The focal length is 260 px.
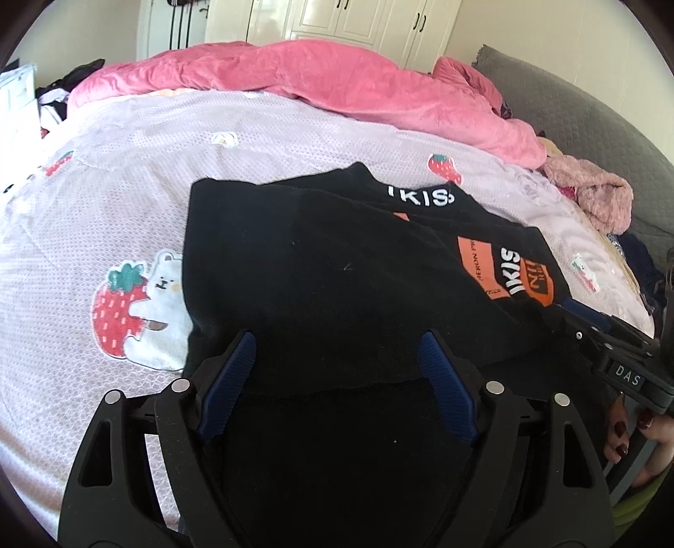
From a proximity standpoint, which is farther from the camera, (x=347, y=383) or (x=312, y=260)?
(x=312, y=260)

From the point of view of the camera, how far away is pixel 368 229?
0.609 ft

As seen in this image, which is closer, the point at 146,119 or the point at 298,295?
the point at 298,295

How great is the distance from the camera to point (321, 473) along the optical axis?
0.294 ft

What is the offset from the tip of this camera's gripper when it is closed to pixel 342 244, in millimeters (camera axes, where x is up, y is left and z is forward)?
(50, -4, 36)

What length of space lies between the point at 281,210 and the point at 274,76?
438 mm

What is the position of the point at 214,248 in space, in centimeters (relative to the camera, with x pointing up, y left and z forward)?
(1.3, 7.5, 14.7)

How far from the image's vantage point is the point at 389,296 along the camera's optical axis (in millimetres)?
152

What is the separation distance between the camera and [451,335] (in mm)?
153

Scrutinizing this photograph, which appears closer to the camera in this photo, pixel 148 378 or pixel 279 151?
pixel 148 378

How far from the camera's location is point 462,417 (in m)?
0.06

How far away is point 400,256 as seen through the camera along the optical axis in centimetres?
18.2

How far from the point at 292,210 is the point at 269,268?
48mm

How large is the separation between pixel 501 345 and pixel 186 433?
0.636ft

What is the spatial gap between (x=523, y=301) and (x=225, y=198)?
0.26 meters

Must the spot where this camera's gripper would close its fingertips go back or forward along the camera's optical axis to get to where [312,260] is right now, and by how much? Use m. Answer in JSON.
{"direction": "forward", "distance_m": 0.023}

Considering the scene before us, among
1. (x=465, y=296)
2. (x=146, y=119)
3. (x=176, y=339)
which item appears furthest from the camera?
(x=146, y=119)

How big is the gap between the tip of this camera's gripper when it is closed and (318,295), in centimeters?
2.5

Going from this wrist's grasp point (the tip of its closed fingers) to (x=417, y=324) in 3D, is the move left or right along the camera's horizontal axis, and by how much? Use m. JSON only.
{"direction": "right", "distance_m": 0.049}

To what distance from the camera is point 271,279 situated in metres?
0.14

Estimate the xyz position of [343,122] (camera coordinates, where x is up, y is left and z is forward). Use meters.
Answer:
(0.237, -0.010, 0.373)

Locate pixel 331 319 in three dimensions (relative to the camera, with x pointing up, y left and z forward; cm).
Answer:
(-2.7, 0.3, 13.5)

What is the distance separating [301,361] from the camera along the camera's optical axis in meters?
0.12

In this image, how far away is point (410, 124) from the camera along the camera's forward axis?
1.356 feet

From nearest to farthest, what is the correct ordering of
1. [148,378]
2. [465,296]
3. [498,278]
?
[148,378] → [465,296] → [498,278]

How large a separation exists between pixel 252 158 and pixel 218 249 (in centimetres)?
15.2

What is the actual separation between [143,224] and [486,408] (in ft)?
0.79
